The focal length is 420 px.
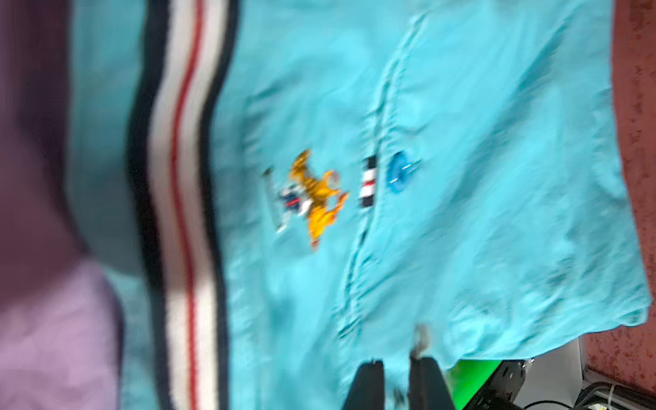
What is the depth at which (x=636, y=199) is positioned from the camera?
1.772ft

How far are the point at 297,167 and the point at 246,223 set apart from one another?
2.1 centimetres

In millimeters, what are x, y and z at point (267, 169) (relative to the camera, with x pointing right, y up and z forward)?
(-16, 10, 124)

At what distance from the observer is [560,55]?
0.23m

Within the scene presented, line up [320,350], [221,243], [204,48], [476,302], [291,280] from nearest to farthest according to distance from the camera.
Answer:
1. [204,48]
2. [221,243]
3. [291,280]
4. [320,350]
5. [476,302]

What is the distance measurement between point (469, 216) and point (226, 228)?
13.1cm

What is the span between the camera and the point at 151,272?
0.12 meters

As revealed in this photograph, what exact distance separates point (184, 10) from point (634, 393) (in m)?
0.89

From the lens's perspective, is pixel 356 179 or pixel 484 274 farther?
pixel 484 274

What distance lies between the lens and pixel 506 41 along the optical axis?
0.18m

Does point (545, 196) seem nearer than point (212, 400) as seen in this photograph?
No

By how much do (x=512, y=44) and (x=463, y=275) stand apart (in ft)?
0.37

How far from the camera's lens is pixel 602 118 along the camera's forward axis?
26.4 centimetres

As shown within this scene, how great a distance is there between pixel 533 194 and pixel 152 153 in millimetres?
210

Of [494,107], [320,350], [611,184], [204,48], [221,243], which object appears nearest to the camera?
[204,48]

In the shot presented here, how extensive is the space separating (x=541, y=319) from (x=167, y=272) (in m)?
0.23

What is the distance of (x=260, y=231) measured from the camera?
0.426 ft

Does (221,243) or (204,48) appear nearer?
(204,48)

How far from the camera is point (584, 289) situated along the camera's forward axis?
26.9 centimetres

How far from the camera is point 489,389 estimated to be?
1.607 feet

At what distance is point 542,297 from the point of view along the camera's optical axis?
0.26 metres

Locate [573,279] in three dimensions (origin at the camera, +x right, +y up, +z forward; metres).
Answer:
(0.162, -0.046, 0.265)

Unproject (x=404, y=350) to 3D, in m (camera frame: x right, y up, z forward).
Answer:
(0.036, -0.060, 0.199)
